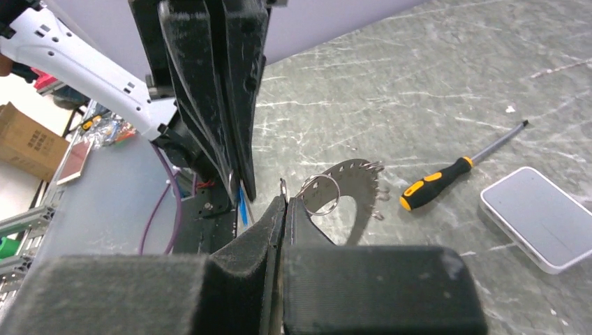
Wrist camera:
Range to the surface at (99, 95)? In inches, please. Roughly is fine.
16 in.
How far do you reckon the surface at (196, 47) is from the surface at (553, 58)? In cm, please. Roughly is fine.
52 cm.
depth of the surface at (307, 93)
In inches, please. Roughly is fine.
24 in.
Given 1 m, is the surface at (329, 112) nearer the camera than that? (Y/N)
Y.
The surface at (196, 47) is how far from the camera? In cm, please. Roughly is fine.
15 cm.
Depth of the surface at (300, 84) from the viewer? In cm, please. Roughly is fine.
62 cm.
